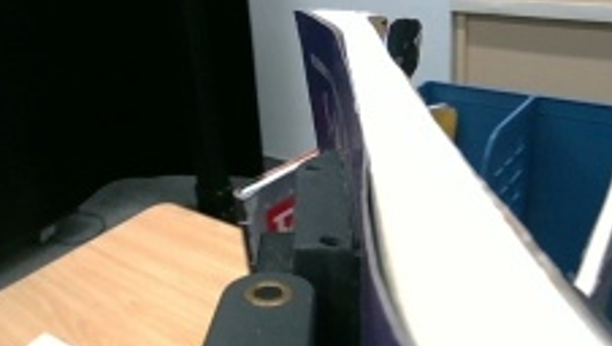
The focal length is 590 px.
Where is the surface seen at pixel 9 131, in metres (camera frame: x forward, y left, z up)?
(1.640, 0.819, 0.117)

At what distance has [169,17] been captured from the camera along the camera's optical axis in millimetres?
1773

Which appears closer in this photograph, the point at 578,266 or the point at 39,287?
the point at 578,266

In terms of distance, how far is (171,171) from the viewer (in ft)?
6.825

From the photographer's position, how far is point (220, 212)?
1999 mm

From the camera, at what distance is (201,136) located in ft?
6.156

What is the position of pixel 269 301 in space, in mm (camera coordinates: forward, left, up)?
(73, 4, -16)

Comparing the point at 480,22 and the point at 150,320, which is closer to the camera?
the point at 150,320

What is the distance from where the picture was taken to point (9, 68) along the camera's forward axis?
1586 mm

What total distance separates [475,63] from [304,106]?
2.098 ft

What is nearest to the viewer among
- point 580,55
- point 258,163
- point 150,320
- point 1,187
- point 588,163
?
point 588,163

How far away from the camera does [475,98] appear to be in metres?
0.428

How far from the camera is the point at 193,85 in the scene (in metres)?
1.804

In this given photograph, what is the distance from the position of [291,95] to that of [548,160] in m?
1.665

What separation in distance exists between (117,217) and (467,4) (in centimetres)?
133.1

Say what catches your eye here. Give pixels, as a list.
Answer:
- book (453, 285)

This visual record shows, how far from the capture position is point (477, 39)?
1567 mm

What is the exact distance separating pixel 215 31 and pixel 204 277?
1.187 metres
